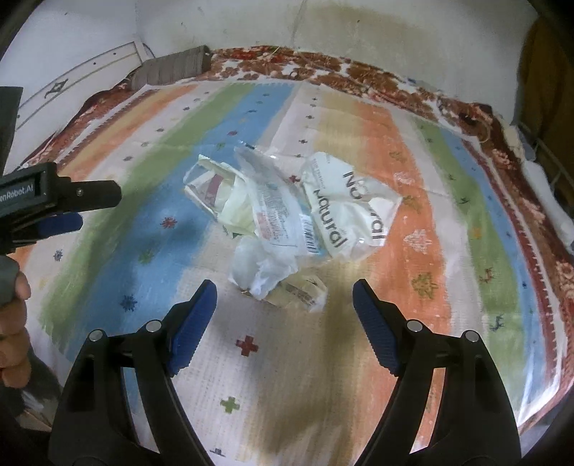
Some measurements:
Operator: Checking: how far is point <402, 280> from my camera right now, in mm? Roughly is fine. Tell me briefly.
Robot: Relative to the camera, point <402, 280> sits at a depth of 233mm.
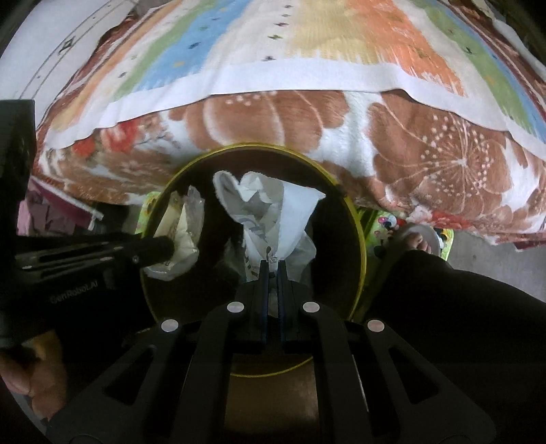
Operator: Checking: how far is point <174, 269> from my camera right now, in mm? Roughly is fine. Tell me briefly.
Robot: Relative to the camera, point <174, 269> sits at a depth of 146mm.
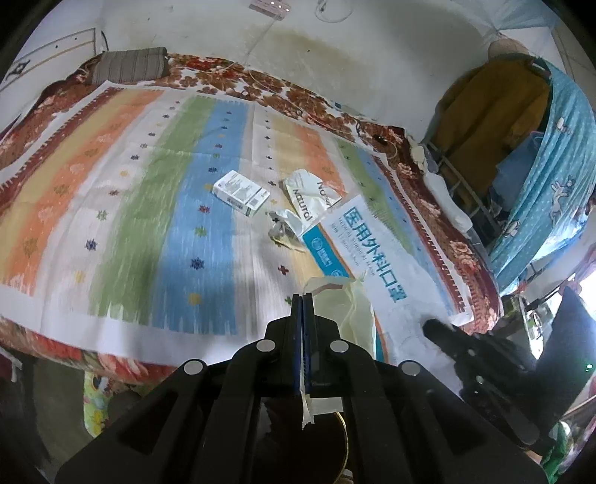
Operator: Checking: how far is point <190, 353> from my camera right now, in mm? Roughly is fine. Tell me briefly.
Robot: Relative to the camera, point <190, 353> sits at a depth of 247mm.
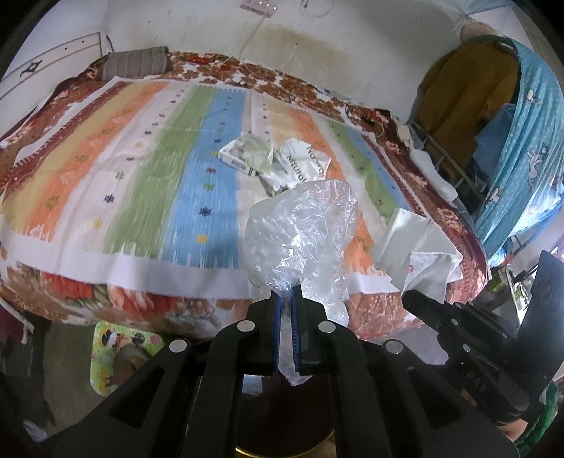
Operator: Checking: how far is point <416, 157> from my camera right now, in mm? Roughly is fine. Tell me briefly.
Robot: Relative to the camera, point <416, 157> sits at a depth of 1056mm.
